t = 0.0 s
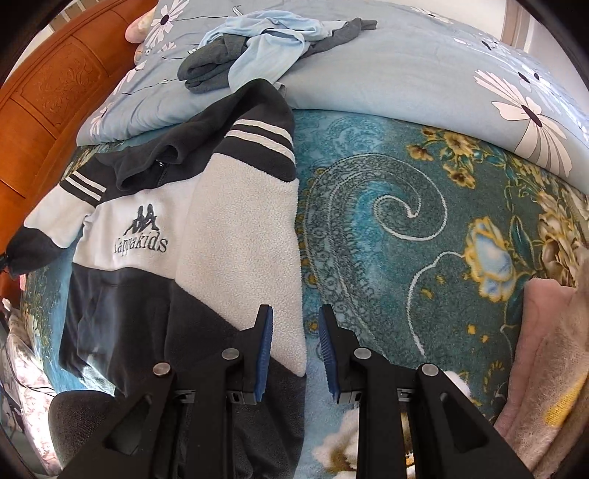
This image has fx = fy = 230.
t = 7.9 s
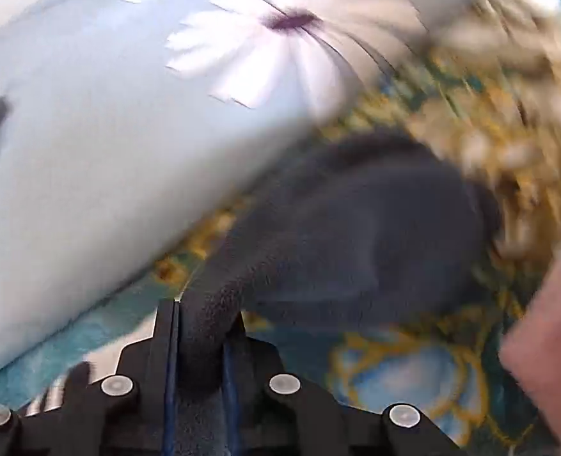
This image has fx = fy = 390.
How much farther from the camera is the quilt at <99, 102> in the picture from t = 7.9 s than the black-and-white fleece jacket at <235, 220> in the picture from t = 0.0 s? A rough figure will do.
170 millimetres
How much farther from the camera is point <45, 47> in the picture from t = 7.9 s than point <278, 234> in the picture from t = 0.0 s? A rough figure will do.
386 millimetres
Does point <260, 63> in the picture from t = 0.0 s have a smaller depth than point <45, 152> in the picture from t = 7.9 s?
yes
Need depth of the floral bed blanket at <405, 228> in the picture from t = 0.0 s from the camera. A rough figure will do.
186 millimetres
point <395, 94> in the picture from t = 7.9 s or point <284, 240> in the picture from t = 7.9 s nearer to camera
point <284, 240> in the picture from t = 7.9 s
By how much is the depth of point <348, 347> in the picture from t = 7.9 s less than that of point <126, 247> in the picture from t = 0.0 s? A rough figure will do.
32 millimetres
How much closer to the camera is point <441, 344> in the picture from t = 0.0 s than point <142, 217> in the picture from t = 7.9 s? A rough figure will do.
101 millimetres
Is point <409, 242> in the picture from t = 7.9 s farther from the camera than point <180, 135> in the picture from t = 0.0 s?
no
